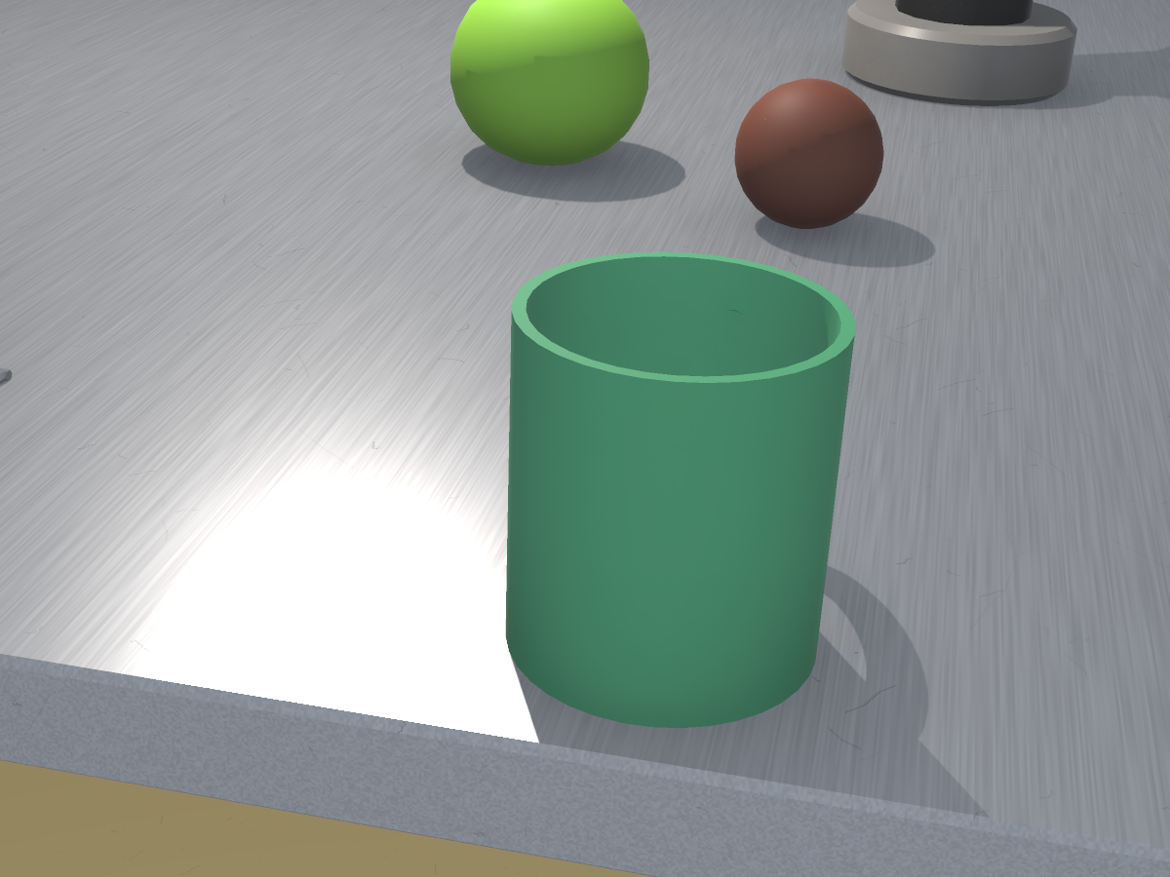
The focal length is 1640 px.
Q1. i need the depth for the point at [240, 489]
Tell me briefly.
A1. The point at [240, 489] appears at a camera distance of 0.433m.

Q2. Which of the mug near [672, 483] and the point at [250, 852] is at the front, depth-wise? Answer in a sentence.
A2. The mug near [672, 483] and the point at [250, 852] differ in depth, and the closer of them is the mug near [672, 483].

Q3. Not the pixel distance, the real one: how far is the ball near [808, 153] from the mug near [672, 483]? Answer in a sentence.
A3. The estimated distance from the mug near [672, 483] to the ball near [808, 153] is 0.310m.

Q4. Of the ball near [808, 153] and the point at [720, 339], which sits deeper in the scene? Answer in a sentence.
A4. Depth comparison of the ball near [808, 153] and the point at [720, 339]: the farther is the ball near [808, 153].

